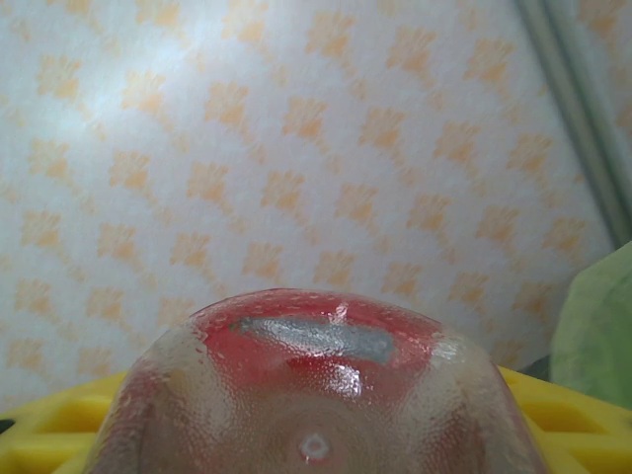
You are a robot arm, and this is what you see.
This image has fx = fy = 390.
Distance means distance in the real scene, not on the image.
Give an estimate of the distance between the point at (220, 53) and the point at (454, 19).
about 26.6cm
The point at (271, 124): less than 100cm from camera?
yes
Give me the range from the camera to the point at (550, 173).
about 48.5cm
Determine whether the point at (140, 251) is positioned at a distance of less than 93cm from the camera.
yes
